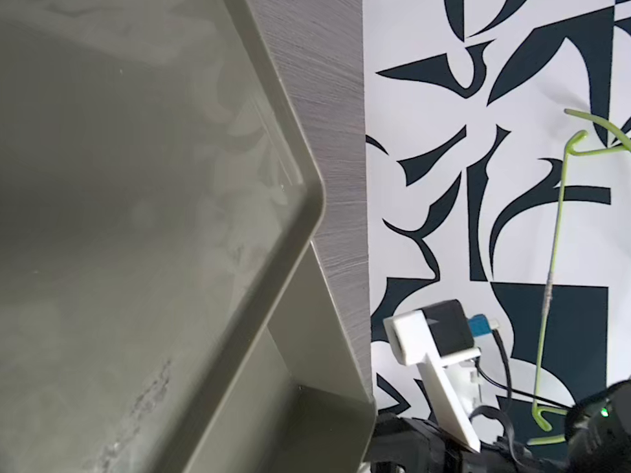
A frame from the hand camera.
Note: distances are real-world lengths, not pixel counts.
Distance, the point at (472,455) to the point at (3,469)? Best guess: 247 millimeters.
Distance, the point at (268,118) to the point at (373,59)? Best guess: 698 millimeters.
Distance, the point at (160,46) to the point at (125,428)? Best guess: 102 millimeters.
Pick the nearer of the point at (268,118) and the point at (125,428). The point at (125,428), by the look of it.
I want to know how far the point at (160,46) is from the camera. That's 122 millimeters.
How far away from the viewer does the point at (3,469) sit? The point at (3,469) sits about 81 millimeters away.
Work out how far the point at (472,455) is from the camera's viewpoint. The point at (472,455) sits about 262 millimeters away.
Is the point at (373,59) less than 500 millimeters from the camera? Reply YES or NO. NO
